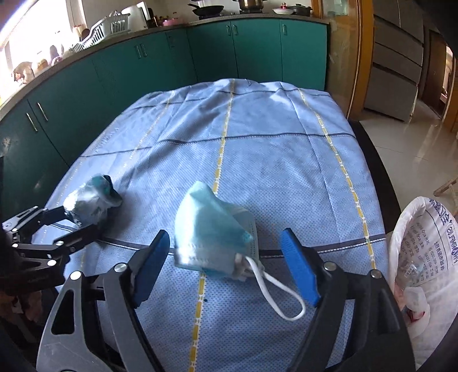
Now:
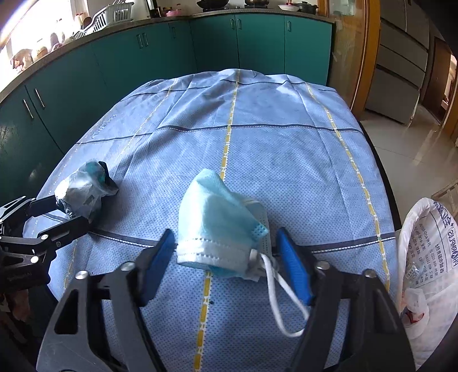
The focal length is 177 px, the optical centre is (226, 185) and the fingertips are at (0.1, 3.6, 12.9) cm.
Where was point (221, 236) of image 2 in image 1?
[211, 242]
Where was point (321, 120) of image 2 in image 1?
[312, 127]
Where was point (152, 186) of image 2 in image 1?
[153, 197]
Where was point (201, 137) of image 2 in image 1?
[197, 150]
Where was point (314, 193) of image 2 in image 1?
[302, 199]
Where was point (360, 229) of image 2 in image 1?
[347, 232]
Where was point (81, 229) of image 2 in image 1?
[90, 237]
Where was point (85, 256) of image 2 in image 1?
[93, 261]
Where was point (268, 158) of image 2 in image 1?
[259, 167]
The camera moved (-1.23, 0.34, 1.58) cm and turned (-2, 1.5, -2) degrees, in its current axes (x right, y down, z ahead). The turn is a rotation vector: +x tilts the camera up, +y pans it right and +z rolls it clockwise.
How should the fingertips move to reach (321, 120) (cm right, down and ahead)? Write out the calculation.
In image 1: (312, 127)
Lens distortion: too large to triangulate
Depth by eye ≈ 22.7 cm
Right of the camera ≈ 14.4 cm
Down from the camera ≈ -9.8 cm
Offset = (right, down, depth) - fingertips = (14.4, -9.8, 22.7) - (0.1, 3.6, 12.9) = (14.3, -13.4, 9.8) cm
Would the fingertips close on that exact spot? no
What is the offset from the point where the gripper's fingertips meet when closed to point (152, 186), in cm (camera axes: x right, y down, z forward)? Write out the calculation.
In image 1: (153, 197)
Lens distortion: small
With the camera's turn undone = (153, 197) rotated by (2, -1.5, 2) degrees = (147, 188)
Shift in x = 147 - 152 = -5 px, too small to triangulate
Depth by eye ≈ 17.7 cm
Right of the camera ≈ -7.9 cm
Down from the camera ≈ 0.1 cm
Offset = (right, down, depth) - fingertips = (-7.9, 0.1, 17.7) - (0.1, 3.6, 12.9) = (-8.0, -3.5, 4.8) cm
Would the fingertips close on that exact spot? no
